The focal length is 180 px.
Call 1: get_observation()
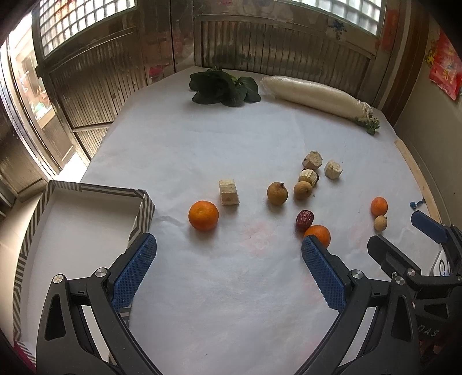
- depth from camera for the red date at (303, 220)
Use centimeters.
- 19.6 cm.
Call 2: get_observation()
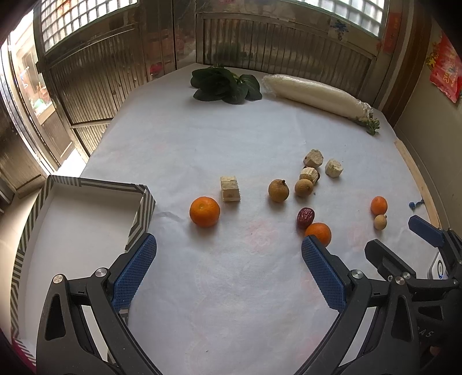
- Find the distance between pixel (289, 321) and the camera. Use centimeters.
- 14.0 cm.
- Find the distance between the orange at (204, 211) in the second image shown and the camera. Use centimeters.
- 18.5 cm.
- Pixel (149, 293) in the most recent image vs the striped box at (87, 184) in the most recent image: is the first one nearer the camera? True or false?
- True.
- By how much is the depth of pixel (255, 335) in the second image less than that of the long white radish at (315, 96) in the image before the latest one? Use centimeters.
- 22.0 cm.
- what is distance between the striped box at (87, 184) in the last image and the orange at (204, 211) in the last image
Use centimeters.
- 18.1 cm.
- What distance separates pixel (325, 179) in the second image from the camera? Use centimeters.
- 25.3 cm.
